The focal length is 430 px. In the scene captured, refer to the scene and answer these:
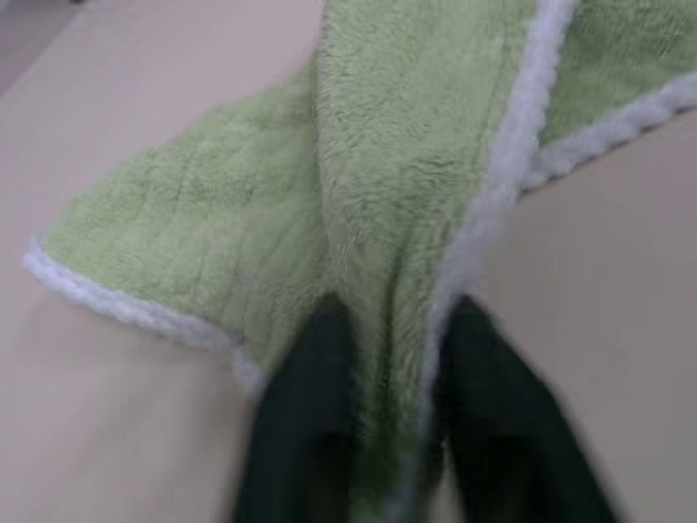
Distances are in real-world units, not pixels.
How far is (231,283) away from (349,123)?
5.9 centimetres

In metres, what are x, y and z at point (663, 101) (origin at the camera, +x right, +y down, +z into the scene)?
(0.084, -0.043, 0.113)

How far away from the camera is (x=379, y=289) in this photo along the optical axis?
0.078m

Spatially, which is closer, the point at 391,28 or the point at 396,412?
the point at 396,412

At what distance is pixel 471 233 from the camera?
8.1 cm

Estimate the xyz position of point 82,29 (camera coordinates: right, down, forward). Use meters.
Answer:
(-0.216, -0.190, 0.344)

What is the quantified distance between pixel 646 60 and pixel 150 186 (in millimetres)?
162

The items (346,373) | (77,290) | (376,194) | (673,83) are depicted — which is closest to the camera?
(346,373)

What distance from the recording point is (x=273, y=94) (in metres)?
0.169

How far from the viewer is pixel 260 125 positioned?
0.162 metres

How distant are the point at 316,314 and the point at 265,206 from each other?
0.077 m

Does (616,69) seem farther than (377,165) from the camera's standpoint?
Yes

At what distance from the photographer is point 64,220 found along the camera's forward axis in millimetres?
163

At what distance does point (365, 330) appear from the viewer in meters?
0.075

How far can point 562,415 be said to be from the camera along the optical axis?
0.064 meters

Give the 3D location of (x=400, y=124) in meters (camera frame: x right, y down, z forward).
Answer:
(0.012, -0.032, 0.098)

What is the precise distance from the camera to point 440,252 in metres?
0.077

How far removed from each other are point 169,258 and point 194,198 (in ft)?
0.079

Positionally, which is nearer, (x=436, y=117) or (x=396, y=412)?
(x=396, y=412)

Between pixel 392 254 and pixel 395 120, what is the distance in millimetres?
38

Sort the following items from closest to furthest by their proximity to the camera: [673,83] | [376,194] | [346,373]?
1. [346,373]
2. [376,194]
3. [673,83]

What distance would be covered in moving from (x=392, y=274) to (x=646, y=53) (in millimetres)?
100

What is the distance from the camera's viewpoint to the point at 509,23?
0.346 feet
